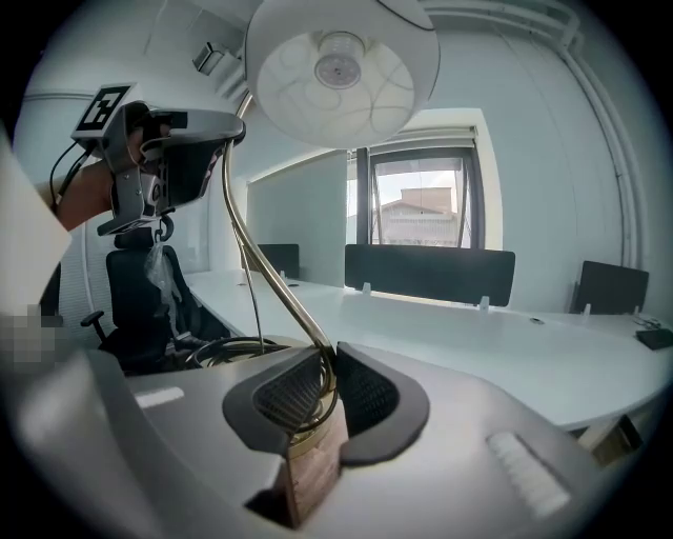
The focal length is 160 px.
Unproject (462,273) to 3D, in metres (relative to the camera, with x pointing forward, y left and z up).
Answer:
(0.566, -0.530, -0.024)

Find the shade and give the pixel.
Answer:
(338, 68)

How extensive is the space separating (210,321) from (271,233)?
0.893m

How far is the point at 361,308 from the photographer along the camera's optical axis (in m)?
0.616

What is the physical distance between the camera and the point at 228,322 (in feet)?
1.461

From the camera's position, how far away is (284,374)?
0.220ft

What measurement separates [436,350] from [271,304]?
0.596 m

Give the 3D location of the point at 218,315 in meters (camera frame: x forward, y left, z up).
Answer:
(0.495, 0.435, -0.176)

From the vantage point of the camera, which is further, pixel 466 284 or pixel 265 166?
pixel 265 166

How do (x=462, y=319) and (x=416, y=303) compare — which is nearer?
(x=462, y=319)

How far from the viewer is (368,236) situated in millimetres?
1074

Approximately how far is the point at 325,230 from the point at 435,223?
75.1cm

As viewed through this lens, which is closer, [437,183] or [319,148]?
[437,183]

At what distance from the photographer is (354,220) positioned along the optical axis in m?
1.093

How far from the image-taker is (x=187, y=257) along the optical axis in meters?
1.214

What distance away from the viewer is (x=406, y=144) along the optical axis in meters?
0.815

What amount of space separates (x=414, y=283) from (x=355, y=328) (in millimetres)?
384

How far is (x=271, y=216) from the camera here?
4.521ft
